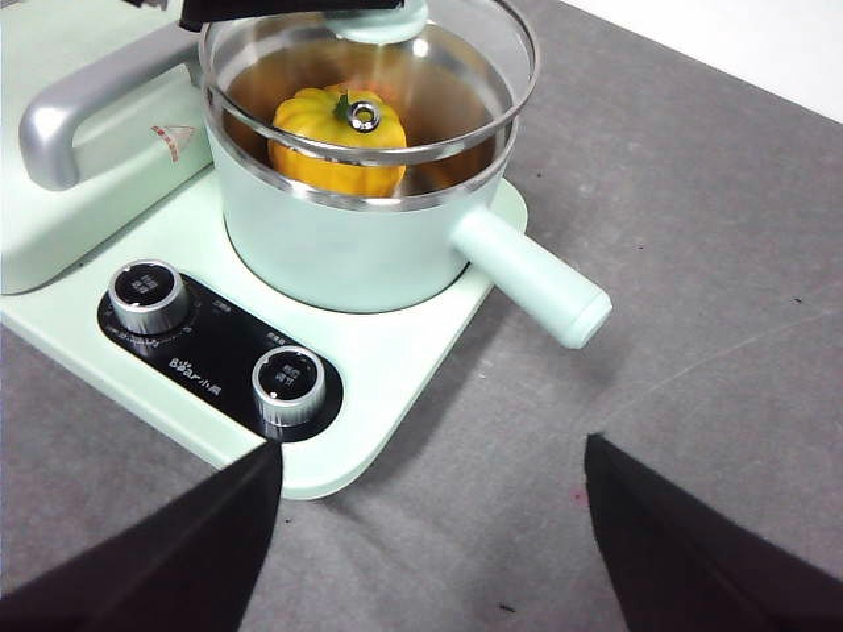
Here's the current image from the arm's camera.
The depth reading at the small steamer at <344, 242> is 279 millimeters.
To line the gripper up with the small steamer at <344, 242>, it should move 42 millimeters to the left and 2 millimeters up.
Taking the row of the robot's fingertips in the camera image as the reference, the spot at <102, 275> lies above it.
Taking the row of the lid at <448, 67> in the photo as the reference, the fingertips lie below it.
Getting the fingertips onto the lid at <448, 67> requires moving 9 millimeters to the right, 80 millimeters up and 261 millimeters forward.
